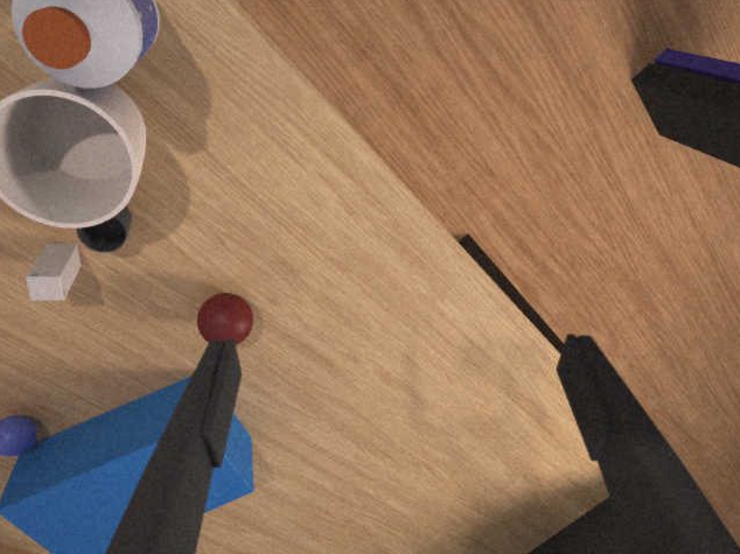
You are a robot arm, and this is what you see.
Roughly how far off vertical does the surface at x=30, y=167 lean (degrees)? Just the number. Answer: 4
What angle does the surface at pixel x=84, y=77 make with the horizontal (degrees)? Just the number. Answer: 57
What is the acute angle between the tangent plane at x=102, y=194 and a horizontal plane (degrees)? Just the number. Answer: 86
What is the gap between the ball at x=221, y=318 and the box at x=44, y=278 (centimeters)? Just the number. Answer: 11.6
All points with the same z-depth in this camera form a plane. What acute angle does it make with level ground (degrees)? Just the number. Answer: 33
